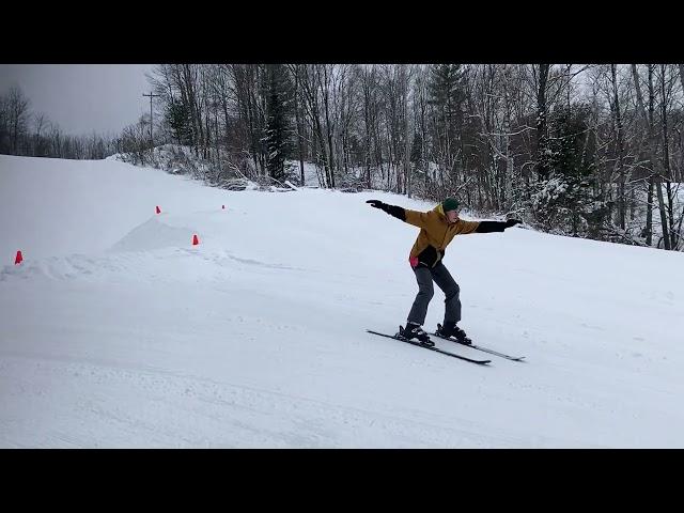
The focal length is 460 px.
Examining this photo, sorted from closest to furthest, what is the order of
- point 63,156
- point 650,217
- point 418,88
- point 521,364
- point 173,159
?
point 521,364 < point 63,156 < point 650,217 < point 173,159 < point 418,88

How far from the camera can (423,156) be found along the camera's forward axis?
32688 mm

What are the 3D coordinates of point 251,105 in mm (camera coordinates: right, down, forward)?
(-6009, -10062, 30312)

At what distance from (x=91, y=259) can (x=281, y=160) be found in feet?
67.9

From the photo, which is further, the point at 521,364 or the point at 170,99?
the point at 170,99

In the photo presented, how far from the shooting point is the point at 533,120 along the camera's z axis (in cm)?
1981

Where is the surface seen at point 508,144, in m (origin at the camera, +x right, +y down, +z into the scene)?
(6.78, -4.55, 18.58)

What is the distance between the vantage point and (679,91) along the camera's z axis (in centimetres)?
1969

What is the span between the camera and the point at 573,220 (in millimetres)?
16828

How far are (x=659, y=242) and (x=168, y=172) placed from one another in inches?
930

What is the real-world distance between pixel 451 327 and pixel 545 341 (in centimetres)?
118

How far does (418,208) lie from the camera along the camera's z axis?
15.7 m

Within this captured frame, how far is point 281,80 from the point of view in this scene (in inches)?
1079

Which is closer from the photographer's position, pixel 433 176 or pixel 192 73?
pixel 433 176

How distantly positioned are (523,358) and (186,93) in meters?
33.6

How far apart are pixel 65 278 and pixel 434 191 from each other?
13.9 metres

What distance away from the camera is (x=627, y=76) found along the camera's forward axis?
2091cm

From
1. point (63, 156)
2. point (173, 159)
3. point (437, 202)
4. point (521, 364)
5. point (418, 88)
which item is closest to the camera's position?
point (521, 364)

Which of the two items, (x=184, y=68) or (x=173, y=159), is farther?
(x=184, y=68)

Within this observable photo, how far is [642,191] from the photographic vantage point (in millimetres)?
22453

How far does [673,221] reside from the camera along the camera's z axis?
19.0m

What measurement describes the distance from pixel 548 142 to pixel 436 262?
14537 millimetres

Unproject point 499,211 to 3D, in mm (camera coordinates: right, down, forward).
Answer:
(5850, -1685, 16906)
